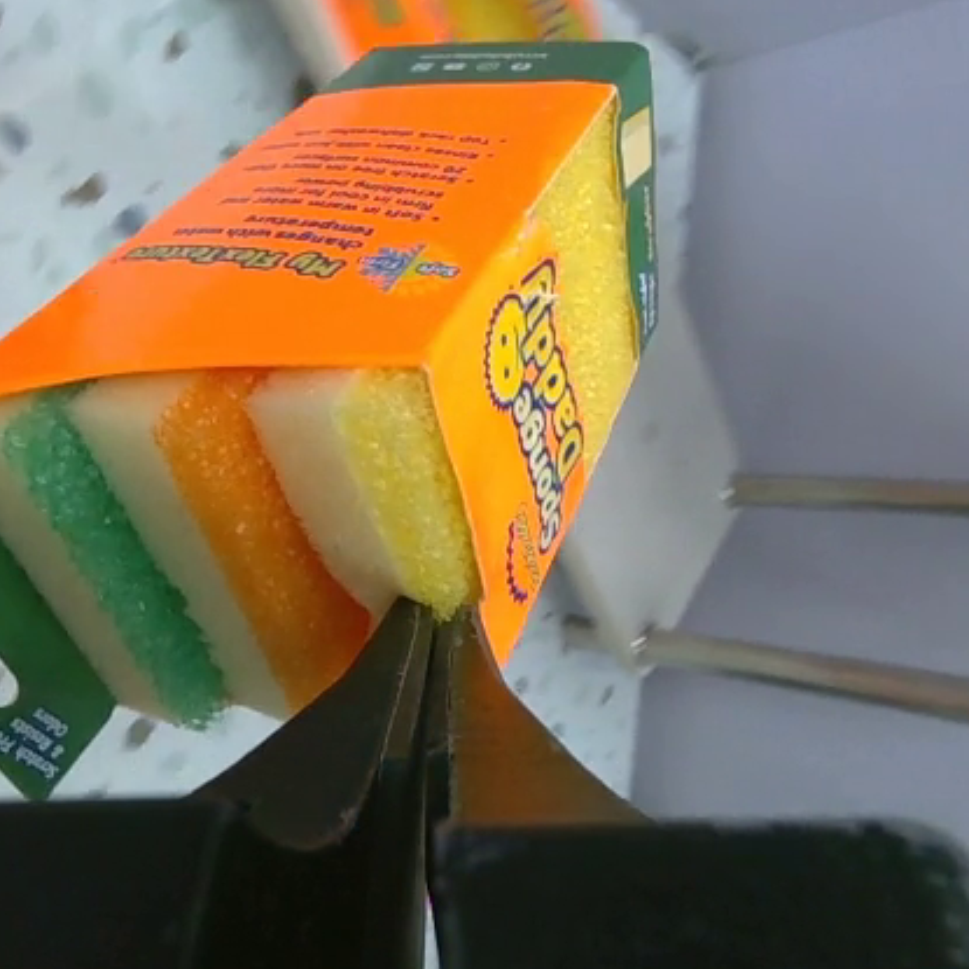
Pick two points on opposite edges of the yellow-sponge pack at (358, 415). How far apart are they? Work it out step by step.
Actual size ≈ 13.7 cm
Edges: (71, 636), (651, 191)
Size in the image = √((651 - 71)² + (636 - 191)²) = 731 px
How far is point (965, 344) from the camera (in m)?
0.651
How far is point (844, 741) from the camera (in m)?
0.670
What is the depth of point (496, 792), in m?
0.075
